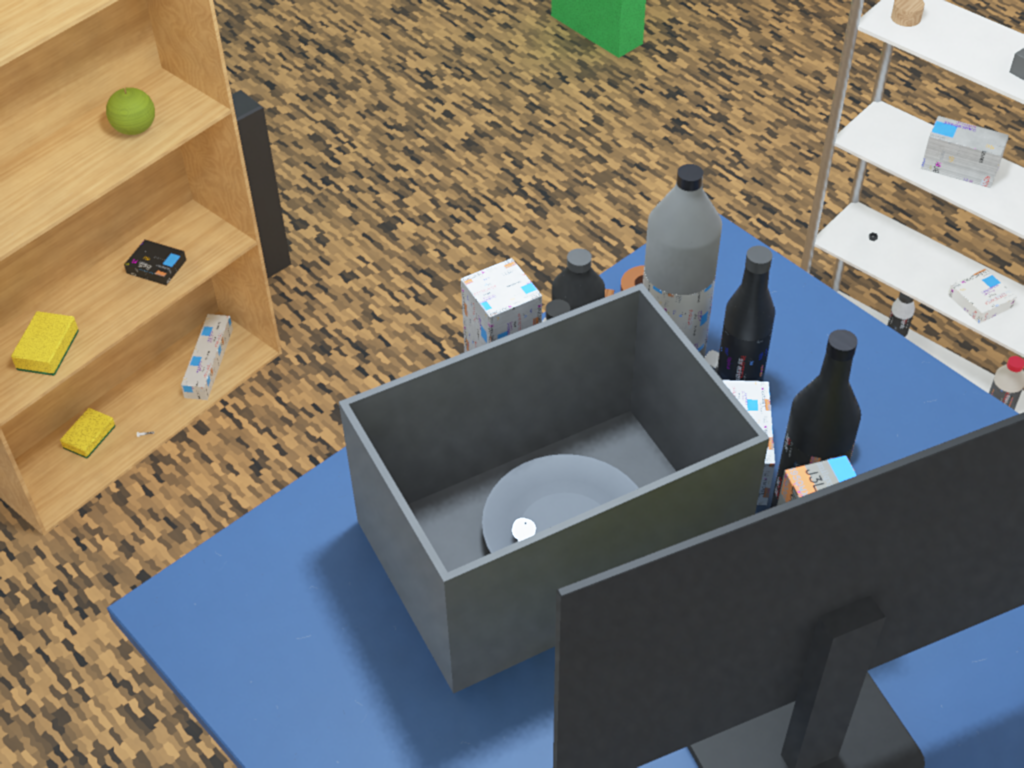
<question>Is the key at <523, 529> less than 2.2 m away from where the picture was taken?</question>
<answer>Yes</answer>
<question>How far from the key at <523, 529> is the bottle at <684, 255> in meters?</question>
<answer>0.37 m</answer>
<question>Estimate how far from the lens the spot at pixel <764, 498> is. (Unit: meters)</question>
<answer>1.73 m</answer>
